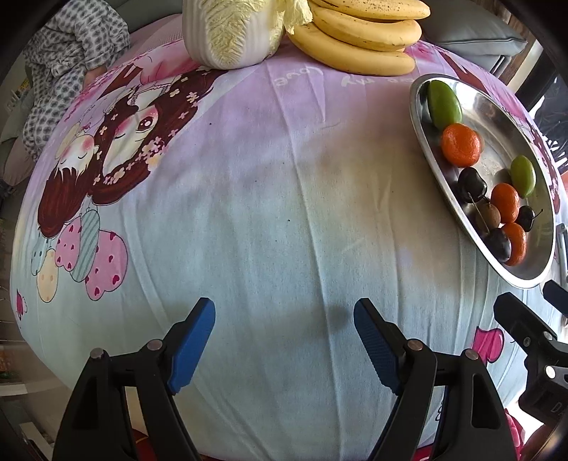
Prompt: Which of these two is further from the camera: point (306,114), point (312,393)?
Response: point (306,114)

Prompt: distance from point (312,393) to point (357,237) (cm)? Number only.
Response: 10.6

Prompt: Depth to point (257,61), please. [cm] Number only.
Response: 18.3

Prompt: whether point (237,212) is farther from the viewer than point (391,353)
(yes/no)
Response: Yes.

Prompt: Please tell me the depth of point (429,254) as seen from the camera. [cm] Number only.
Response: 12.9

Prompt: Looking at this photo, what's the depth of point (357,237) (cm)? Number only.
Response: 13.7

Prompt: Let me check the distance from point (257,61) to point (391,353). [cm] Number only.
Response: 28.3

